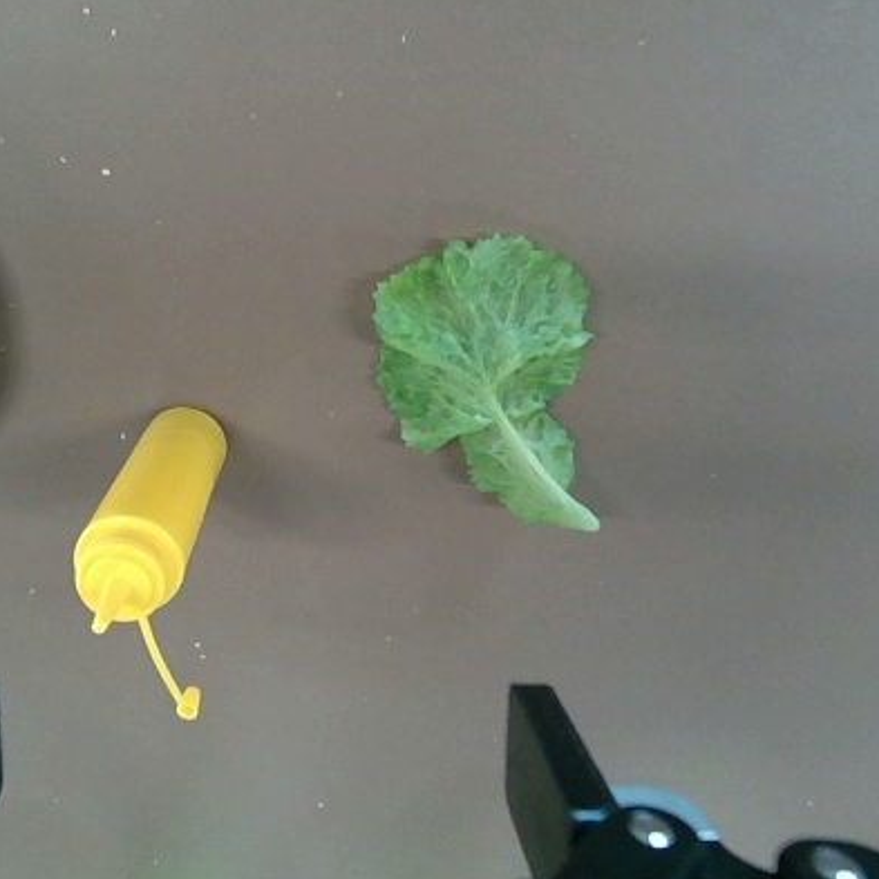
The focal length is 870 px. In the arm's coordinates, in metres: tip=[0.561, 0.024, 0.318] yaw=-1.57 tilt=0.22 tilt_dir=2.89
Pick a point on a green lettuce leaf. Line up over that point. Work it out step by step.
Green lettuce leaf: pixel (488, 367)
Spot straight below the gripper: (325, 305)
Offset right in the picture ≈ 0.085 m
Offset up in the picture ≈ -0.027 m
Picture right, in the arm's axes = (cos(yaw), sin(yaw)) = (cos(-1.57), sin(-1.57)) = (0.001, -1.000)
Picture up, in the arm's axes = (-sin(yaw), cos(yaw)) = (1.000, 0.001)
Move = offset right × picture right + offset up × picture up = 0.085 × (0.001, -1.000) + (-0.027) × (1.000, 0.001) = (-0.027, -0.085) m
Target = tip + move = (0.561, 0.024) + (-0.027, -0.085) = (0.534, -0.061) m
Length of the move = √((-0.027)² + (-0.085)²) = 0.089 m
Lined up before the move (within 0.02 m)? 0.089 ≥ 0.02, so no
